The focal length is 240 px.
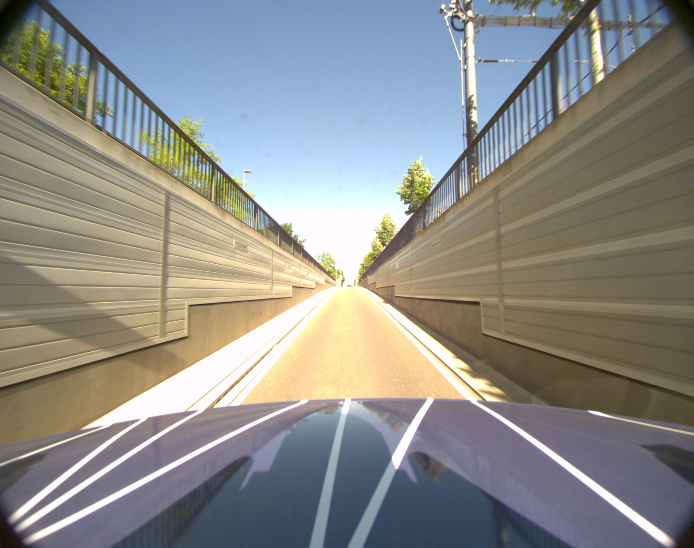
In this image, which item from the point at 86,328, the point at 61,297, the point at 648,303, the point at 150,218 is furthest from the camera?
the point at 150,218

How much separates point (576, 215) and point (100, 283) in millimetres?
4905

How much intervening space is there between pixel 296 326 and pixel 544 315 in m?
6.81

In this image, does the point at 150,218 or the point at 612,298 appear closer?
the point at 612,298

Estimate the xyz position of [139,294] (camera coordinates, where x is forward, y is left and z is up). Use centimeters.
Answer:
(317, 272, -23)

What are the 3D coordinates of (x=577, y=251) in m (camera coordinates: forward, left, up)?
(2.25, -2.11, 0.23)

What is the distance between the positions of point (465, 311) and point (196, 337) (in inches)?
191

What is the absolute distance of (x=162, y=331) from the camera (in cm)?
356

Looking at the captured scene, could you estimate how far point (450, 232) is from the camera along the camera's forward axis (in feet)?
16.6

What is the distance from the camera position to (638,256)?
1.78m

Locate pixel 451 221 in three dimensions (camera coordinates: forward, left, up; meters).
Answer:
(5.20, -2.19, 1.17)

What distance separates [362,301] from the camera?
1542 cm

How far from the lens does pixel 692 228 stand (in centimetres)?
149

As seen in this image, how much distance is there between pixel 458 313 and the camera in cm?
476

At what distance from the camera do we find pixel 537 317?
9.01 feet

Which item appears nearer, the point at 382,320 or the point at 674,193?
the point at 674,193

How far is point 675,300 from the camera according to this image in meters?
1.59

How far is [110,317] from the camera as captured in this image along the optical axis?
2801mm

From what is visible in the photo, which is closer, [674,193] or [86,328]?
[674,193]

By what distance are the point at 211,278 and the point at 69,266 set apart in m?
2.44

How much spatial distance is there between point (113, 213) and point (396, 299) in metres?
9.66

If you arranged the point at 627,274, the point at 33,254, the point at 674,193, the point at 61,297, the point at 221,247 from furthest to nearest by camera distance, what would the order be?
the point at 221,247 > the point at 61,297 > the point at 33,254 > the point at 627,274 > the point at 674,193

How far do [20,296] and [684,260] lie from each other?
4881 millimetres
